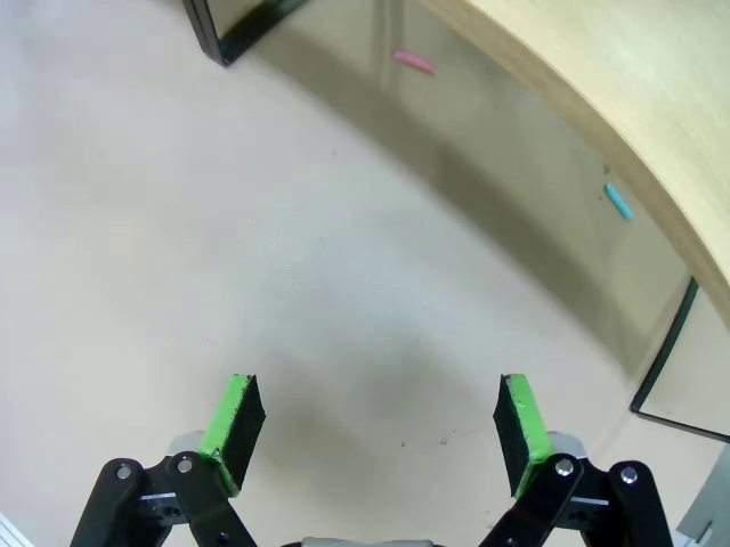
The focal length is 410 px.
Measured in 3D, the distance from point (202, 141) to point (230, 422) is 19.3 cm.
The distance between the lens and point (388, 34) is 25.6 cm.
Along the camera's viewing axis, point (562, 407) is 25.9 cm out.
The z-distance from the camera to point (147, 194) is 23.4 cm.
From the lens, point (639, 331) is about 26.9 cm away.
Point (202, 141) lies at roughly 23.9 cm from the camera.
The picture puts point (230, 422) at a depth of 11.3 cm.
